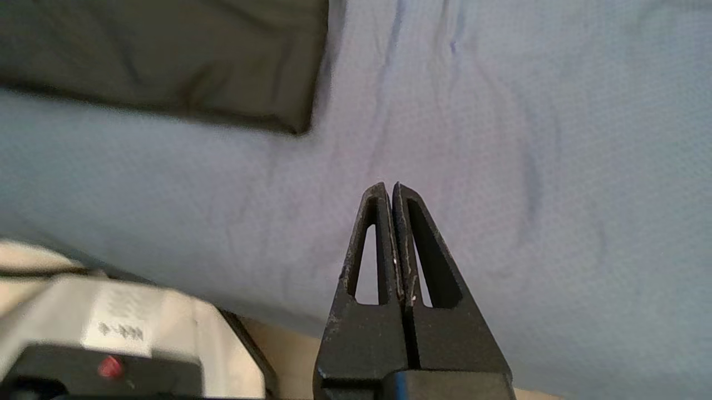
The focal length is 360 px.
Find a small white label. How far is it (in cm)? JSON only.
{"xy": [119, 329], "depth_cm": 54.1}
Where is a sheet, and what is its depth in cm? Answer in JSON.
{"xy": [523, 106], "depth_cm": 30.1}
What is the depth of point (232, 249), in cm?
28.9
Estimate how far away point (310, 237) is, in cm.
27.6
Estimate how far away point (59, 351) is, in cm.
53.3
